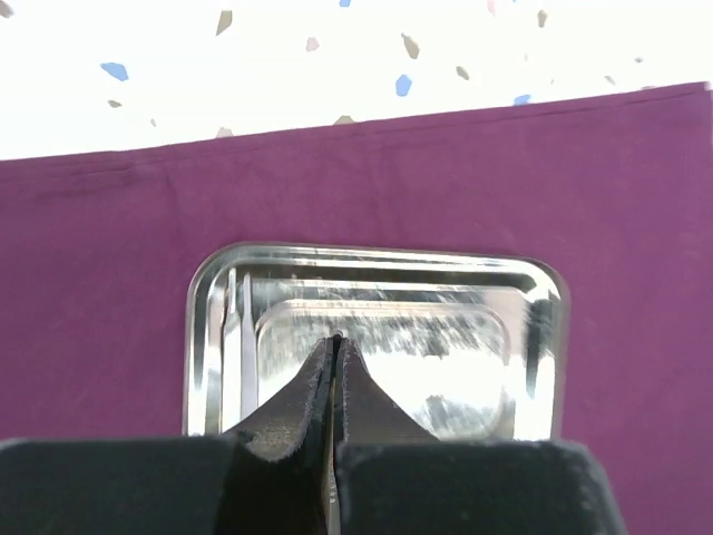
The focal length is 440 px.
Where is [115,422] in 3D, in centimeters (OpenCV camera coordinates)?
(-13.8, 8.4, 23.8)

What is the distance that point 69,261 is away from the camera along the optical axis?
22.9 cm

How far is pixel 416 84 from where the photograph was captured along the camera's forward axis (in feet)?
0.90

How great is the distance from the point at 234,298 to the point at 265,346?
34 millimetres

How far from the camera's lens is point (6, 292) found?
222mm

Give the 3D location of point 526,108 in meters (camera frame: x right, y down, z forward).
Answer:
(0.111, -0.111, 0.295)

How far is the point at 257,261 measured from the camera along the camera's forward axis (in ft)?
0.83

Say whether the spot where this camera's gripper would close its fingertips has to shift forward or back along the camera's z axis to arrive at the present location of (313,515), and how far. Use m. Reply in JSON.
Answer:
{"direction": "back", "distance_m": 0.086}

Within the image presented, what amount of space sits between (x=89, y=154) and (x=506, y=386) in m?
0.29

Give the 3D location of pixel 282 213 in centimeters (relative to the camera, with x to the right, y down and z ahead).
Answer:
(-4.8, -3.4, 25.7)

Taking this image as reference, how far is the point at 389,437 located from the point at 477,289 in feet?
0.88

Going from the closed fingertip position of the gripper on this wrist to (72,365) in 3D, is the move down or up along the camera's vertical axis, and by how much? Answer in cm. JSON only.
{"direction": "down", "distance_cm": 2.6}

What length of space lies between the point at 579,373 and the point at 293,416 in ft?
0.97

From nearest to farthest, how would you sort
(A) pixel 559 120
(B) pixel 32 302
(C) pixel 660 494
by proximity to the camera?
(B) pixel 32 302, (A) pixel 559 120, (C) pixel 660 494

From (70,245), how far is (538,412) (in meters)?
0.32

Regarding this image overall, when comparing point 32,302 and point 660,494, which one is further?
point 660,494

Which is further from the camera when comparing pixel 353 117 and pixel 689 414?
pixel 689 414

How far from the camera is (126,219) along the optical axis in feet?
0.77

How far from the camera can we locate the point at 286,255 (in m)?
0.26

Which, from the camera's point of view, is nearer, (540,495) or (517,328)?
(540,495)

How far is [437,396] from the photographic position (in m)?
0.29

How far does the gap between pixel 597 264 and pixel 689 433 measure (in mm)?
169

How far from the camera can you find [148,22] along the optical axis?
23.3cm

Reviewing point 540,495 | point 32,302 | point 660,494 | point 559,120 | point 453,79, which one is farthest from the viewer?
point 660,494

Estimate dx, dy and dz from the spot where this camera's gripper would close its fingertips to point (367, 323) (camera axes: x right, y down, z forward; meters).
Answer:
(0.010, 0.009, 0.125)

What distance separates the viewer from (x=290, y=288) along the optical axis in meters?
0.26

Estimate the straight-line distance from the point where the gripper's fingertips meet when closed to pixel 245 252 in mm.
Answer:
123
